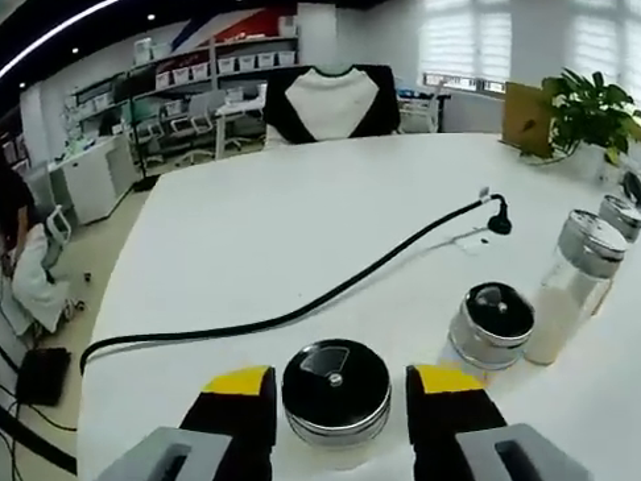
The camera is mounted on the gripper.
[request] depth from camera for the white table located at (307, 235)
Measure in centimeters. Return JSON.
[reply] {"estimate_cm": 35.6}
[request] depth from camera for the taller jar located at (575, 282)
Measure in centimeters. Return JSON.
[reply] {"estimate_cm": 12.1}
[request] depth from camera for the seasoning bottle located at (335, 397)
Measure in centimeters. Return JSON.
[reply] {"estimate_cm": 8.9}
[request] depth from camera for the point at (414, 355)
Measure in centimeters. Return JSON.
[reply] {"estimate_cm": 19.6}
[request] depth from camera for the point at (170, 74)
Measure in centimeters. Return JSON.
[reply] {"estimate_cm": 337.2}
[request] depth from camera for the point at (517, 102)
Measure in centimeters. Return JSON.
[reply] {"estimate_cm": 71.5}
